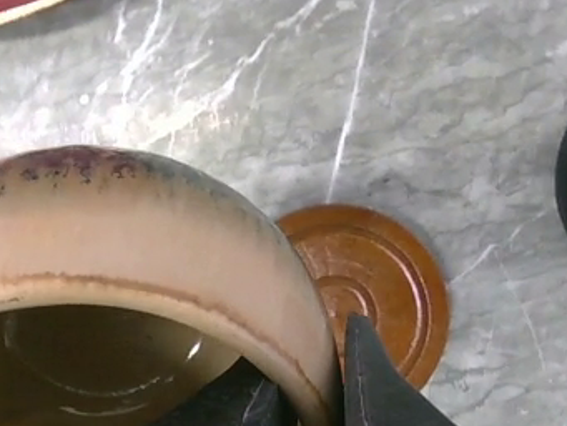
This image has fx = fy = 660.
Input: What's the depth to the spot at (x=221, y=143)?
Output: Roughly 321 mm.
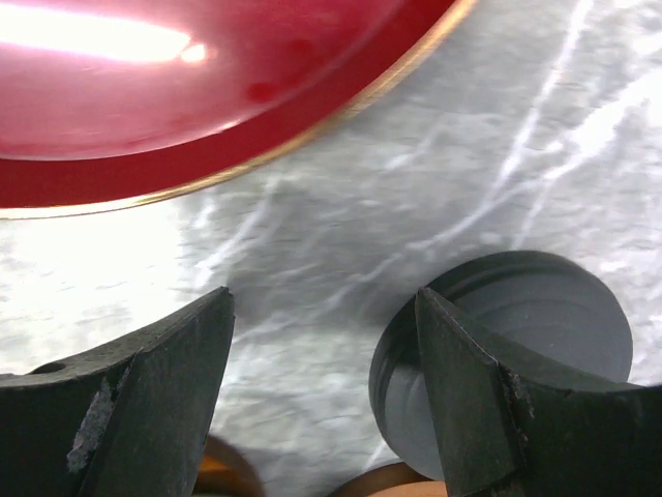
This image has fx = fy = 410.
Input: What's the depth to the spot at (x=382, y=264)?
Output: Roughly 156 mm.
